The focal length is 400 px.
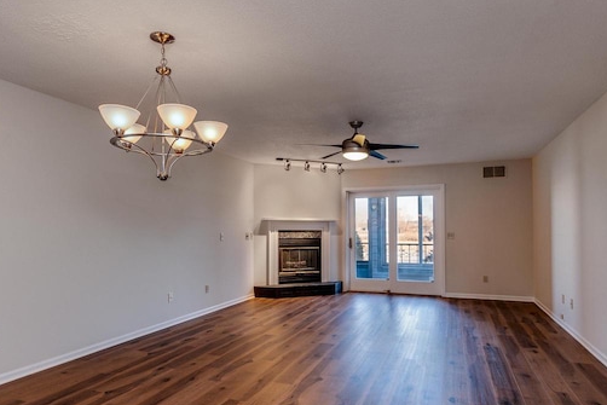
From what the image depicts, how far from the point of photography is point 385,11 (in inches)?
92.9

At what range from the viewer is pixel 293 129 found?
495 centimetres

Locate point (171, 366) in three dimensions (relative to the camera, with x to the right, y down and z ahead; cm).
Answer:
(-121, 151, 358)

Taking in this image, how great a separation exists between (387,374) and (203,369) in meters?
1.62

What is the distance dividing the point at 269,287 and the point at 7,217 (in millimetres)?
4595

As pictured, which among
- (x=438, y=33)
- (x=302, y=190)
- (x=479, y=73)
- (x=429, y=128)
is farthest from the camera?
(x=302, y=190)

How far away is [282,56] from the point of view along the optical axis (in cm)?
293

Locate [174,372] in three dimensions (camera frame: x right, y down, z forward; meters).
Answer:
(-1.13, 1.50, 3.42)

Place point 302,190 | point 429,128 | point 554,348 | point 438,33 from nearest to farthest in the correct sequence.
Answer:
1. point 438,33
2. point 554,348
3. point 429,128
4. point 302,190

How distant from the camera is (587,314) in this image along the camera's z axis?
4.19 m

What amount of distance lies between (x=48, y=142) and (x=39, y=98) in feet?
1.27

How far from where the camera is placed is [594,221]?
399 cm

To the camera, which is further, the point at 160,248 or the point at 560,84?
the point at 160,248

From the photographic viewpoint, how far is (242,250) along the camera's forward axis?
699 cm

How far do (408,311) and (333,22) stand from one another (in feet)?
15.7

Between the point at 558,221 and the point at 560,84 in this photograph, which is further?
the point at 558,221

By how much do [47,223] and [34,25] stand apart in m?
1.85

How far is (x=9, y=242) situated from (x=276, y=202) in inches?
188

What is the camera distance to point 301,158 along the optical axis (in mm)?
6825

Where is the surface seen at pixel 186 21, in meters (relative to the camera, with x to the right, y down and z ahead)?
(-0.70, -1.08, 2.44)

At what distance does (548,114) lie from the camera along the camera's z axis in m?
4.43

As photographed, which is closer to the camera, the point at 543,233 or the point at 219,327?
the point at 219,327

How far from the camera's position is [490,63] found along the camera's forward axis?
3.10 m
